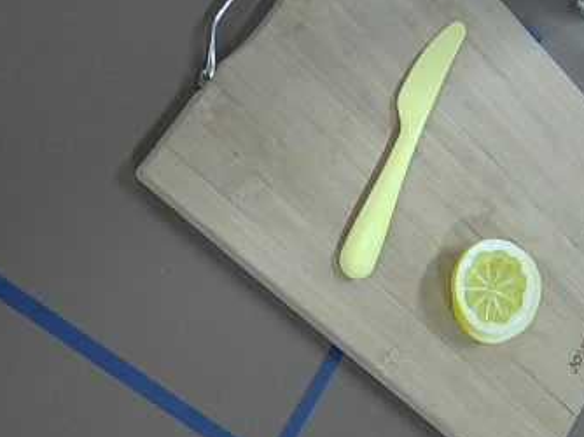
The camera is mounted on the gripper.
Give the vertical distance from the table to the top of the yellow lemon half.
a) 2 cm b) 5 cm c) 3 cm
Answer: c
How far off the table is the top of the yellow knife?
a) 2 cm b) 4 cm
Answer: a
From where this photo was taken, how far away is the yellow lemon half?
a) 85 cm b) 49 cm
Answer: b
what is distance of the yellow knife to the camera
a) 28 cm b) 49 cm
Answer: b
